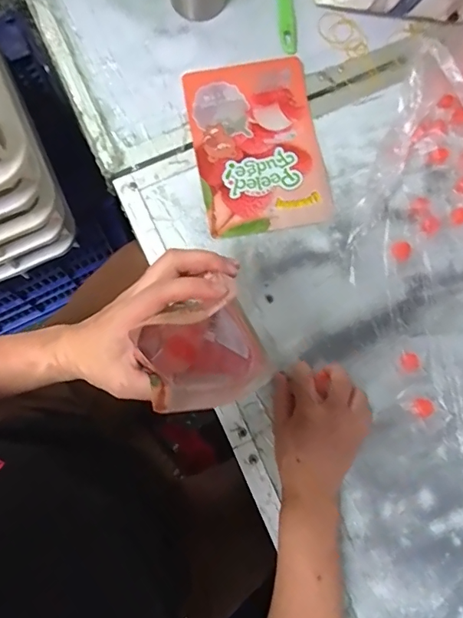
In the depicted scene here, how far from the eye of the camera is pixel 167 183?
57.4 cm

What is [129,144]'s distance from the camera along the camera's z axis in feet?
1.911

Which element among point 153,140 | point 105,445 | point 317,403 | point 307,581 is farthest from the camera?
point 153,140

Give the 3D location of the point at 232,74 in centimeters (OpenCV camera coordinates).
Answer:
(0.1, -30.5, 60.3)

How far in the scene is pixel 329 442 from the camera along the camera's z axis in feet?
1.540

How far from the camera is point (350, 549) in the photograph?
0.489 metres

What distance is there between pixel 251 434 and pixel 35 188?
0.390 meters

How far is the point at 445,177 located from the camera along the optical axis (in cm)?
59.8

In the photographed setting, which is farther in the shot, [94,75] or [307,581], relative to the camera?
[94,75]

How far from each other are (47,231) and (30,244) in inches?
1.28

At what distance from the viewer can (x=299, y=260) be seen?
1.846 ft

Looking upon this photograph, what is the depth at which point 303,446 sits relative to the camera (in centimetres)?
46.4

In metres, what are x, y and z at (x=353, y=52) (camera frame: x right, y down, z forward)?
(0.165, -0.347, 0.637)

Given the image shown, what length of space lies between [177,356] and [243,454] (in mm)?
152

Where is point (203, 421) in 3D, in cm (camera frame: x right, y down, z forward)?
(-7.0, 27.5, 111.6)

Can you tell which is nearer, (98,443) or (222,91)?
(98,443)

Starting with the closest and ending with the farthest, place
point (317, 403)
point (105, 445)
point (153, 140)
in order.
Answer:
point (317, 403) → point (105, 445) → point (153, 140)

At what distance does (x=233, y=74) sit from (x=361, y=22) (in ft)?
0.643

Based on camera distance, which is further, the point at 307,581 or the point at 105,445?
the point at 105,445

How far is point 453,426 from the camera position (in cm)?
52.0

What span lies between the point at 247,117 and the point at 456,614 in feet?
2.007

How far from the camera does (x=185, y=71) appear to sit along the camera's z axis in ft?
1.967

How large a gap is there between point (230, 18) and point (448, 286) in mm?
455
